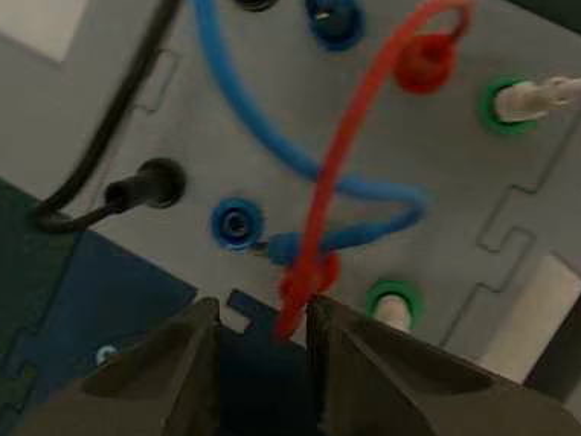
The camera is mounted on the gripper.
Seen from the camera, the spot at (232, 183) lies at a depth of seventeen centimetres.
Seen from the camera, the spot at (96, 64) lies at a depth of seventeen centimetres.
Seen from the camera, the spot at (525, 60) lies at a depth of sixteen centimetres.
